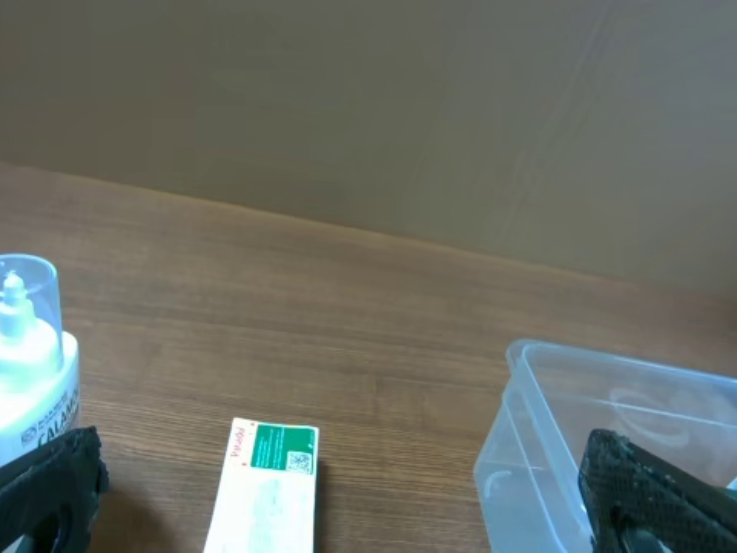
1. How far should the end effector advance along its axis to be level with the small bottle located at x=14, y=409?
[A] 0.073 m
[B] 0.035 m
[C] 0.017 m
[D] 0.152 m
A
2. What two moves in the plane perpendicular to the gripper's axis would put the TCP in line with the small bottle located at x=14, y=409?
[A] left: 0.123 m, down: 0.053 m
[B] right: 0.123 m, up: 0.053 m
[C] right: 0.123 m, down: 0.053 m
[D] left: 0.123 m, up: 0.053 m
A
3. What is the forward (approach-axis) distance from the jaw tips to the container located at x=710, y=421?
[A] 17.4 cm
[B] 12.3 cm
A
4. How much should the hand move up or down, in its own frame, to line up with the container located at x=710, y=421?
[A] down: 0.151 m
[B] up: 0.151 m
A
